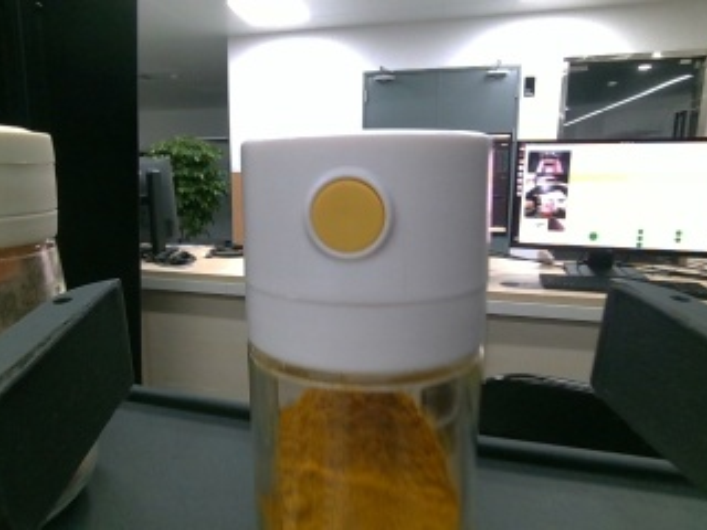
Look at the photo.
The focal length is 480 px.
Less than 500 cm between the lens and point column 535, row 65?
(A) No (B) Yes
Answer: (B)
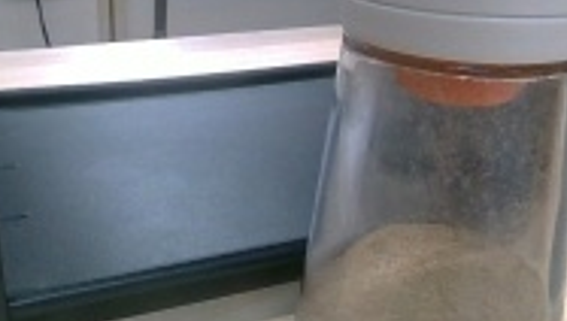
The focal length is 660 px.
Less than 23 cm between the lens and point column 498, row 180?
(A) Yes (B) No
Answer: (A)
